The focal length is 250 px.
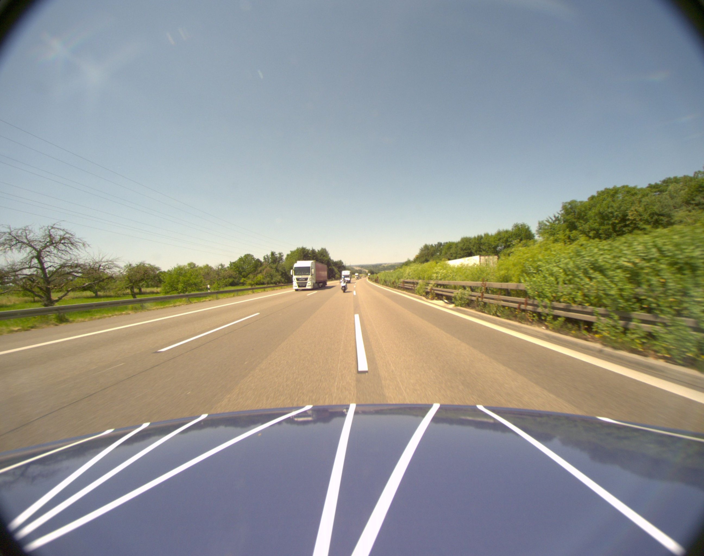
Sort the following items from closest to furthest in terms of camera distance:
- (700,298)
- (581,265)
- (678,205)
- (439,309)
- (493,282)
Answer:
(700,298)
(581,265)
(493,282)
(439,309)
(678,205)

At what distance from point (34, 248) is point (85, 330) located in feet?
81.6

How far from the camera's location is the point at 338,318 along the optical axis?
10094 millimetres

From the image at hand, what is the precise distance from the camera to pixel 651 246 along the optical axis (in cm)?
441

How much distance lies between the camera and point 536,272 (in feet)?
23.2

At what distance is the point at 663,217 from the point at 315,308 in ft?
125

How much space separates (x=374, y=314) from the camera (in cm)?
1109

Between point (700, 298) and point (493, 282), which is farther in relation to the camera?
point (493, 282)

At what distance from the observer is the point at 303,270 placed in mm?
33803

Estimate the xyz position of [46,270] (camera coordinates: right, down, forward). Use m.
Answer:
(-29.86, -1.02, 24.01)

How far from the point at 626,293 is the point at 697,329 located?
1022 mm

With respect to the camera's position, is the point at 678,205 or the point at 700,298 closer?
the point at 700,298

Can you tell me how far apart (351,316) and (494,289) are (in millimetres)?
5507

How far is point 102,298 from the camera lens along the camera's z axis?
1809 inches

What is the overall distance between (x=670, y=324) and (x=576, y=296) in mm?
1621

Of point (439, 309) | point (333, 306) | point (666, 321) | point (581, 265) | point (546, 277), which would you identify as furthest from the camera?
point (333, 306)

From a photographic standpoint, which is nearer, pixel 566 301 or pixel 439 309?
pixel 566 301

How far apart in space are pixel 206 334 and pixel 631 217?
42897 millimetres

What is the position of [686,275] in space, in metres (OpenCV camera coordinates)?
(4.94, -0.07, 3.66)

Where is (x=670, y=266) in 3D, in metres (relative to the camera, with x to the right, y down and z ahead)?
(5.07, -0.23, 3.95)

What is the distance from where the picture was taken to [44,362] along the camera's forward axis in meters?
5.54

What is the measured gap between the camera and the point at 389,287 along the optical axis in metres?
30.5

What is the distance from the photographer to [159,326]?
961 centimetres
